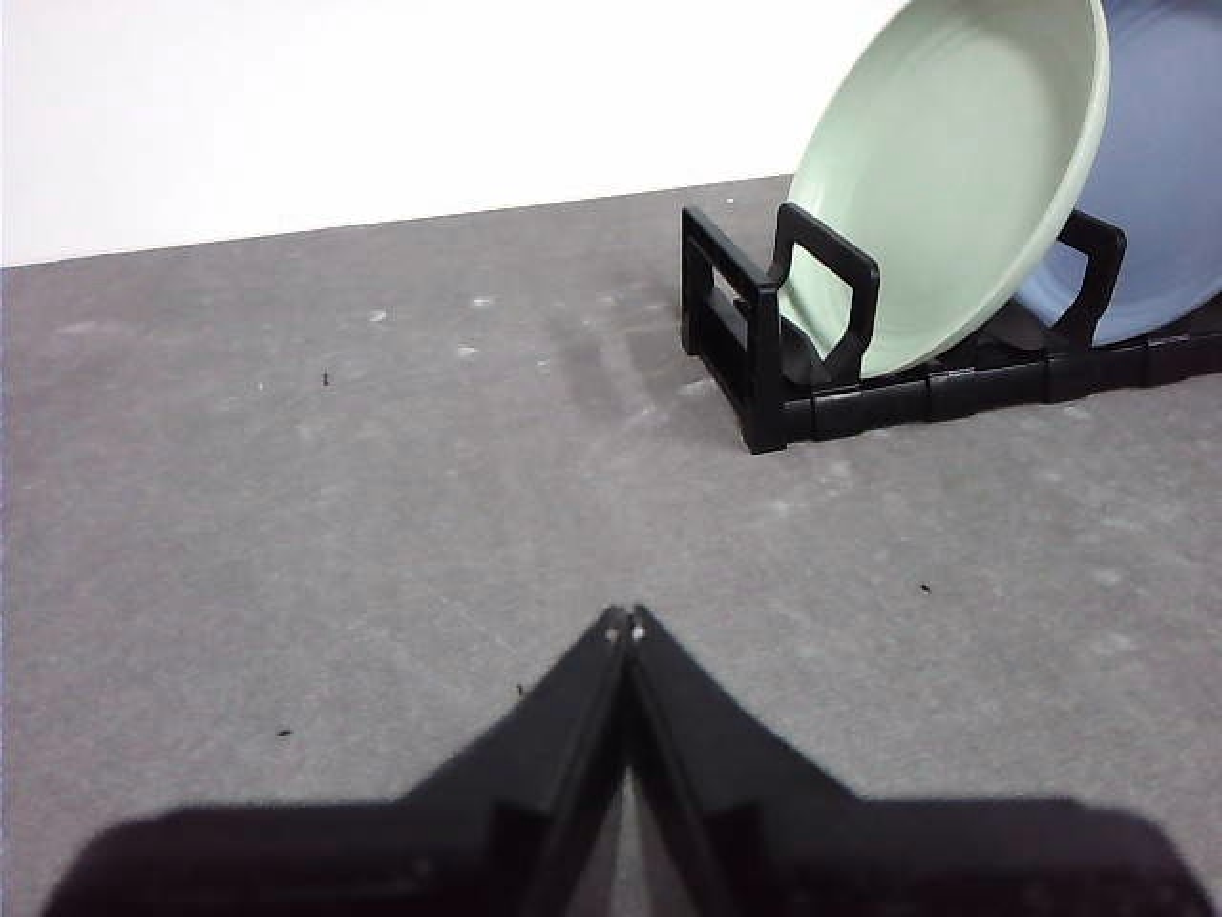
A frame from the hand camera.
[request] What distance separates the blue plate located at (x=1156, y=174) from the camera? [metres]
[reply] About 0.419 m.
